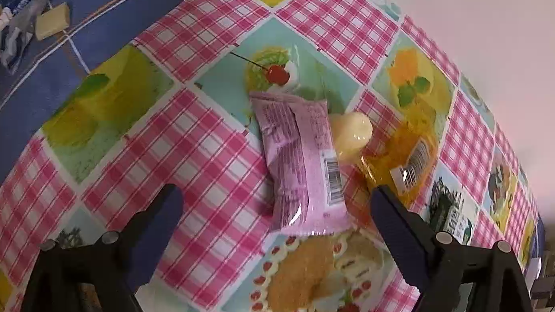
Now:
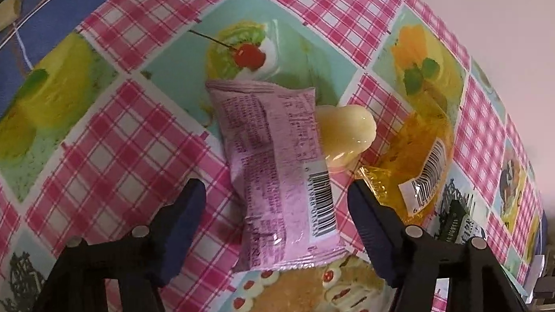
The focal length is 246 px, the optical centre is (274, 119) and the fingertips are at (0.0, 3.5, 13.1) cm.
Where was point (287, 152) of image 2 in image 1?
[310, 143]
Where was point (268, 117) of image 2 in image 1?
[296, 118]
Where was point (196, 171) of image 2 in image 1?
[239, 159]
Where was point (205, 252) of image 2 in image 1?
[243, 222]
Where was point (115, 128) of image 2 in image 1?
[174, 125]
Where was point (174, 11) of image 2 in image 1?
[217, 36]
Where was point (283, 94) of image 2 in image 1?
[305, 103]
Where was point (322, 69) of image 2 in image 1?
[332, 86]
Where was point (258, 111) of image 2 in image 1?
[289, 114]
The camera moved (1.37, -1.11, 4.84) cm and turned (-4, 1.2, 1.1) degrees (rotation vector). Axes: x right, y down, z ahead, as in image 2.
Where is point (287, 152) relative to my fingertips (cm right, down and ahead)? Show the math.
Match in image 1: (310, 143)
Lens distortion: small
Without the rotation = (310, 143) rotated by (4, -1.2, -1.1) degrees = (305, 125)
Shift in y = 125 - 152 = -27 px
Pixels from centre = 125 - 119 = 6 px
Depth = (focal length × move down - pixels from centre × move ahead) / shift = (246 × (-1.11) - 6 × 4.84) / (-27) = (-273.06 - 29.04) / (-27) = -302.1 / (-27) = 11.2 cm
Right of the camera = (x - centre x) × depth / focal length = (287 - 274) × 11.2 / 246 = 0.6 cm
Down from the camera = (y - centre y) × depth / focal length = (152 - 119) × 11.2 / 246 = 1.5 cm
Offset = (right, down, depth) - fingertips = (0.6, 1.5, 11.2) - (0.0, 3.5, 13.1) = (0.6, -2.0, -1.9) cm
Between the fingers? no
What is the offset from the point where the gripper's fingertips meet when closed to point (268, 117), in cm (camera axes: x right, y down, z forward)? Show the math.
Match in image 1: (296, 118)
Lens distortion: small
Without the rotation = (296, 118) rotated by (4, -1.2, -1.1) degrees = (291, 100)
Shift in x = 291 - 268 = 23 px
Pixels from centre = 291 - 274 = 17 px
Depth = (focal length × move right - pixels from centre × move ahead) / shift = (246 × 1.37 - 17 × 4.84) / 23 = (337.02 - 82.28) / 23 = 254.74 / 23 = 11.1 cm
Right of the camera = (x - centre x) × depth / focal length = (268 - 274) × 11.1 / 246 = -0.3 cm
Down from the camera = (y - centre y) × depth / focal length = (117 - 119) × 11.1 / 246 = -0.1 cm
Offset = (right, down, depth) - fingertips = (-0.3, -0.1, 11.1) - (0.0, 3.5, 13.1) = (-0.3, -3.6, -2.0) cm
Between the fingers? no
